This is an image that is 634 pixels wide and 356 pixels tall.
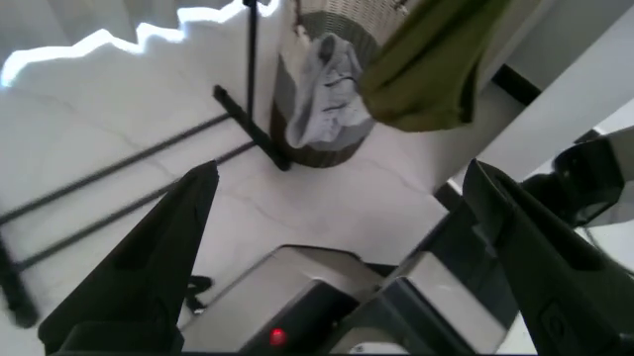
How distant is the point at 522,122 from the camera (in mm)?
751

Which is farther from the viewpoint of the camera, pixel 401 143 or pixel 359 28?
pixel 401 143

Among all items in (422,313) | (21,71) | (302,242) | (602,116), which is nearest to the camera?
(422,313)

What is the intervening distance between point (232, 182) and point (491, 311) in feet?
2.48

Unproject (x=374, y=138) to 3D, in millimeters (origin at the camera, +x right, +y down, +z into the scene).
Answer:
(213, -149, 1173)

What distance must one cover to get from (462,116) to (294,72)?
0.41m

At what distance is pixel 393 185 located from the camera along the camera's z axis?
1.08m

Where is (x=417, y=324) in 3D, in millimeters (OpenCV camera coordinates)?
(120, 174, 380)

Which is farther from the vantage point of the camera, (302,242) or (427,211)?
(427,211)

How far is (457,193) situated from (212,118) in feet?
2.75

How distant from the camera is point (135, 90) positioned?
3.549 ft

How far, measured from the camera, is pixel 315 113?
0.64 m

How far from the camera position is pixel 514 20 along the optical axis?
1.17 m

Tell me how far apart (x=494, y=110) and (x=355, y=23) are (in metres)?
0.80

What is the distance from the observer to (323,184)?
1.03 metres

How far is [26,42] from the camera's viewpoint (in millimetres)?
1021

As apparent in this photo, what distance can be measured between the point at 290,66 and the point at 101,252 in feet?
2.18

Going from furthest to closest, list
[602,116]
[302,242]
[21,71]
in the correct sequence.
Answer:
[21,71], [302,242], [602,116]

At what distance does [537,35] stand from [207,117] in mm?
1301

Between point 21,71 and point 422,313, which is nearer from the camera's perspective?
point 422,313

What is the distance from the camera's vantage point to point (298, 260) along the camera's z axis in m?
0.62

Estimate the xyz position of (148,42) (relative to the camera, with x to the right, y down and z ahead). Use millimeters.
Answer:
(-643, -526, 1206)

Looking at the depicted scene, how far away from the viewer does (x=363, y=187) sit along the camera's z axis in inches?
41.49
